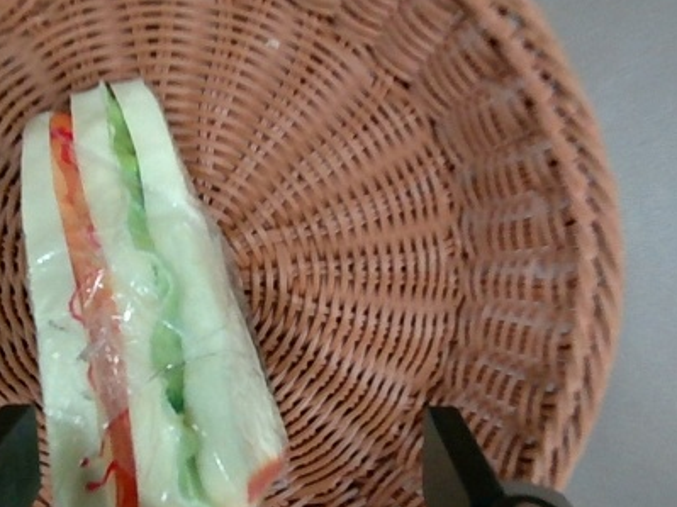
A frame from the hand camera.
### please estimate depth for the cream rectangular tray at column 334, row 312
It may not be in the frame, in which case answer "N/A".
N/A

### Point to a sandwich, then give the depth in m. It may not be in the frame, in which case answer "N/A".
column 146, row 353, 0.16 m

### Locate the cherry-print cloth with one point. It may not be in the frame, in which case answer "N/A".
N/A

